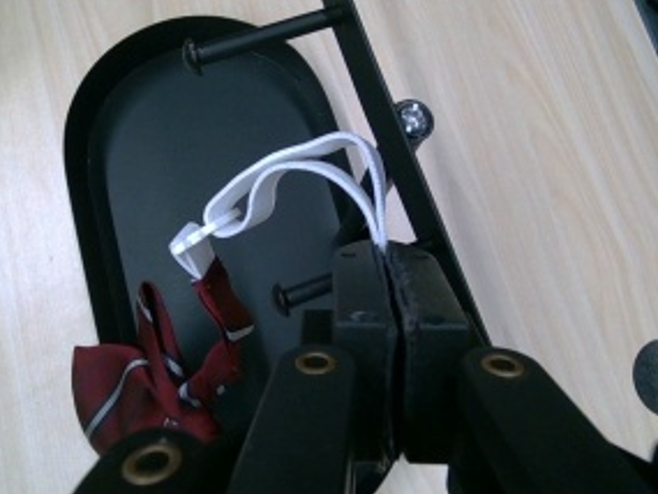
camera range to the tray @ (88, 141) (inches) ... 12
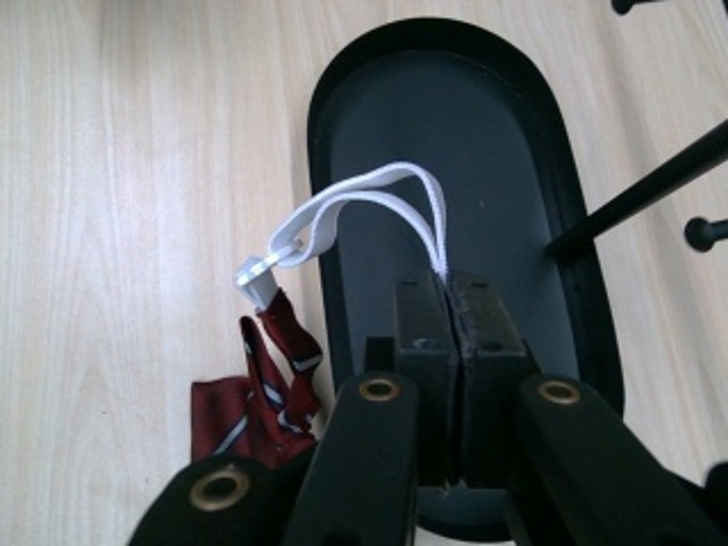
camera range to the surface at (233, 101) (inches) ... 13
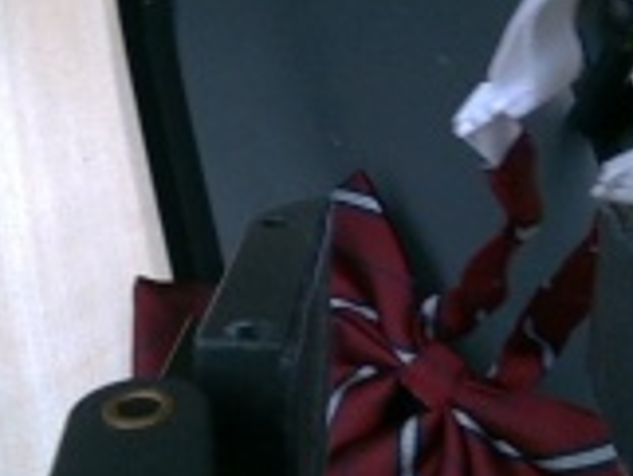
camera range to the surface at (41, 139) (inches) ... 12
